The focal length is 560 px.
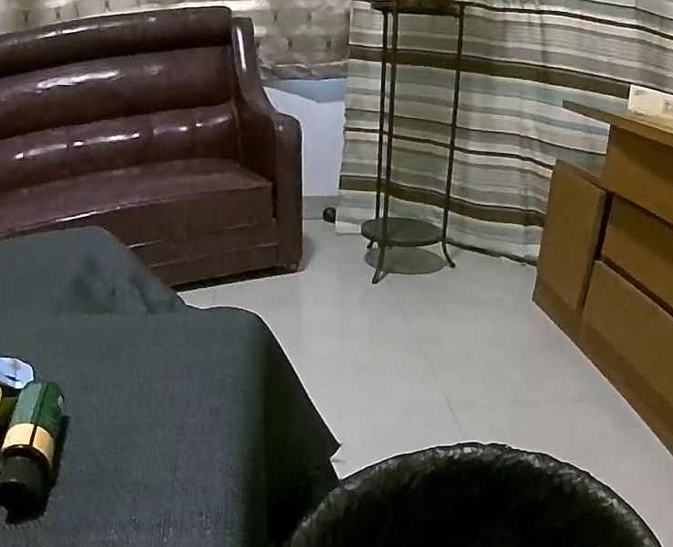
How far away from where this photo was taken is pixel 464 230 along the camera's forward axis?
6.816 feet

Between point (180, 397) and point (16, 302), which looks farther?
point (16, 302)

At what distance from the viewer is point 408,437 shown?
3.698ft

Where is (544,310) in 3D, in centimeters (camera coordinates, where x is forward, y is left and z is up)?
(167.8, -64.8, -9.6)

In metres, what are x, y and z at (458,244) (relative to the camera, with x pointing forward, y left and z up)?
(2.109, -0.459, 0.119)

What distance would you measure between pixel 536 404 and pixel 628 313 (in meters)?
0.323

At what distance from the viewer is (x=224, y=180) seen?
180.0 centimetres

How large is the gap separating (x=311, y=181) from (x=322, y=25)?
0.675 metres

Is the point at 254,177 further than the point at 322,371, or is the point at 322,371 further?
the point at 254,177

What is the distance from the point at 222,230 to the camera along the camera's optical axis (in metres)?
1.747

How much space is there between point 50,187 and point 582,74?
6.004ft

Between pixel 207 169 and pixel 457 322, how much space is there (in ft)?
3.246

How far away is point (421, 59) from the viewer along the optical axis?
1911mm

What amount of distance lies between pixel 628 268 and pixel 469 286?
2.208 feet

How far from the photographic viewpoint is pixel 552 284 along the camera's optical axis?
1.597m

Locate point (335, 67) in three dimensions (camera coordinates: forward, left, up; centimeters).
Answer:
(219.5, 0.6, 85.2)

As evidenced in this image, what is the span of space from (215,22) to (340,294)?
120.4 centimetres

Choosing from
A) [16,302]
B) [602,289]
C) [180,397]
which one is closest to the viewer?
[180,397]

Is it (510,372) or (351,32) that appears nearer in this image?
(510,372)

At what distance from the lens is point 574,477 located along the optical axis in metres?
0.332

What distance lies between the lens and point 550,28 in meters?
1.714

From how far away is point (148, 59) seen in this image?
1994 millimetres

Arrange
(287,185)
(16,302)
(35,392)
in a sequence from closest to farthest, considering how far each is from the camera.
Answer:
1. (35,392)
2. (16,302)
3. (287,185)
